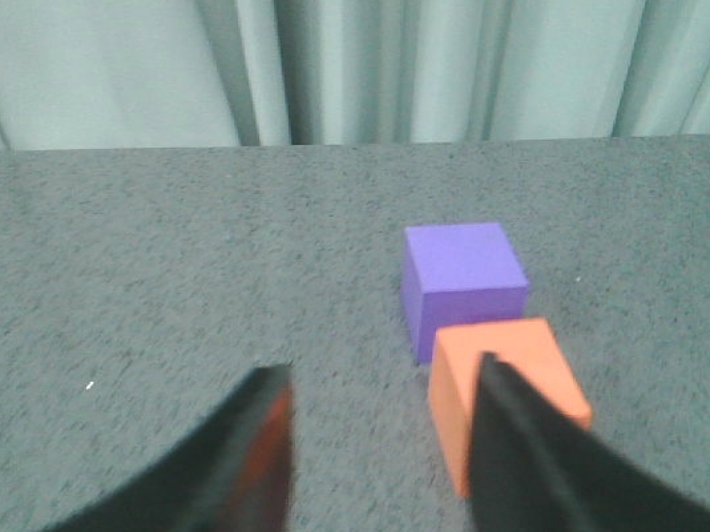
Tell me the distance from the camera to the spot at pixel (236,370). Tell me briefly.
Maybe 0.390 m.
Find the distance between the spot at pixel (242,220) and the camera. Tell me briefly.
Approximately 0.505 m.
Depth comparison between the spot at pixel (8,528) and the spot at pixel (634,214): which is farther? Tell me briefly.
The spot at pixel (634,214), by depth.
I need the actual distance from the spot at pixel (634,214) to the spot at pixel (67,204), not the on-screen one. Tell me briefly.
Looks like 0.446 m.
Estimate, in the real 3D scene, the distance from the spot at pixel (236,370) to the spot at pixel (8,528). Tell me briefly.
About 0.133 m apart.
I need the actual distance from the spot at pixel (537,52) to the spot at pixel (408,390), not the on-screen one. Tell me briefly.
roughly 0.350 m
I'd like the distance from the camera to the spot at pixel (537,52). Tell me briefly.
About 0.571 m.
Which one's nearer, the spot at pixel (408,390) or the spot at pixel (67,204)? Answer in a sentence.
It looks like the spot at pixel (408,390) is nearer.
